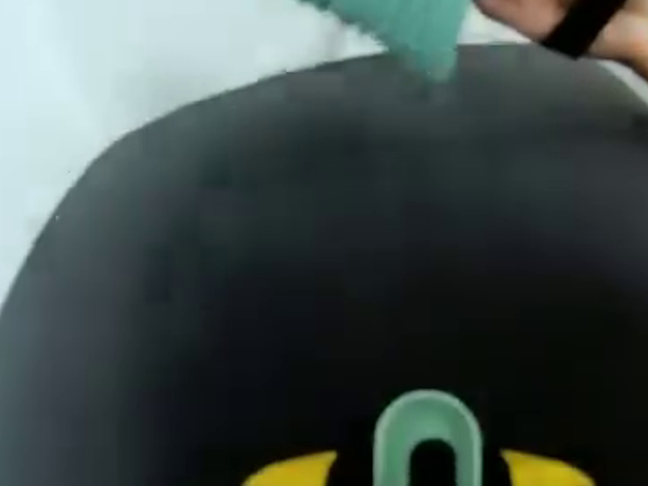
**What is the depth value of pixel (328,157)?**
268 millimetres or so.

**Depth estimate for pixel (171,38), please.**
Somewhere near 419 millimetres.

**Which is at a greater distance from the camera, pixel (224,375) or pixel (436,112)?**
Pixel (436,112) is further away.

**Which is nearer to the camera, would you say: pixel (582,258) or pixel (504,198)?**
Pixel (582,258) is nearer the lens.

